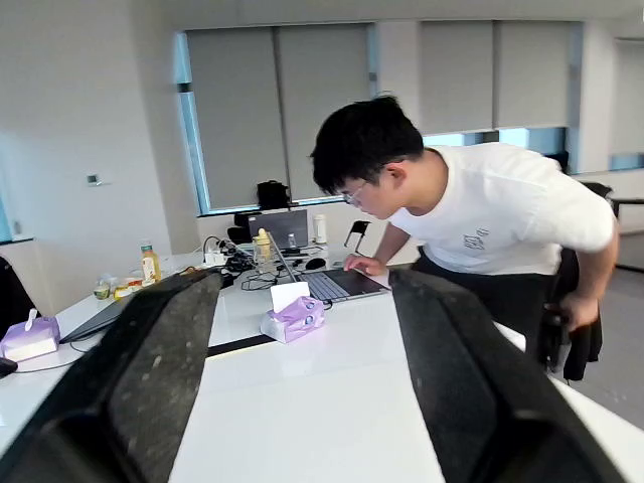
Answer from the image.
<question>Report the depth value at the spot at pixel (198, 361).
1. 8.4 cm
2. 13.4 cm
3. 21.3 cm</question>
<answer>1. 8.4 cm</answer>
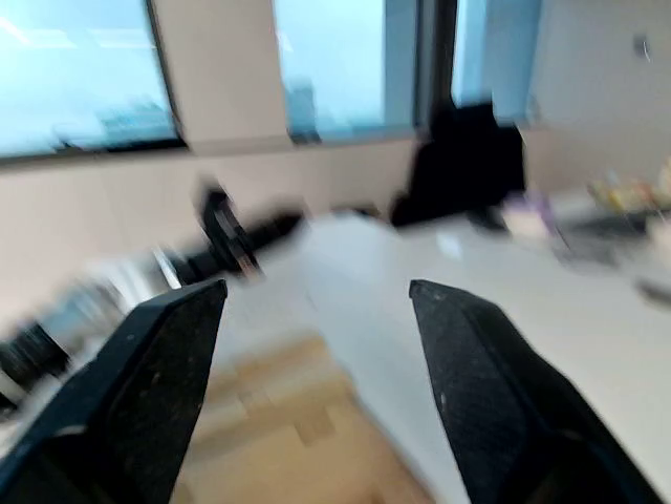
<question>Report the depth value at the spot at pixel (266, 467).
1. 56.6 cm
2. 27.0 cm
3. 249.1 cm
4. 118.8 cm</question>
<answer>2. 27.0 cm</answer>
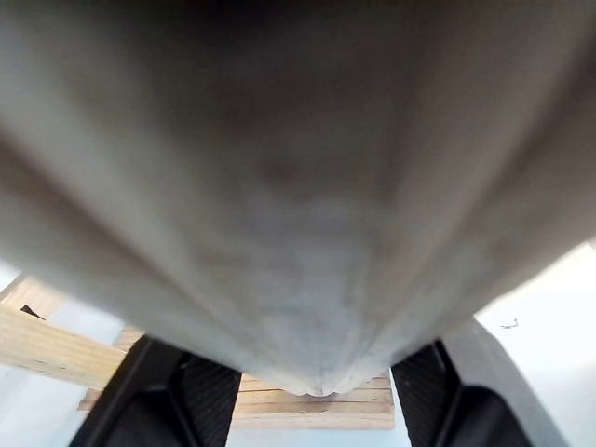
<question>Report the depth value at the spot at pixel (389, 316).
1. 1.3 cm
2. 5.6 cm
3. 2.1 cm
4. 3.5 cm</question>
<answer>2. 5.6 cm</answer>
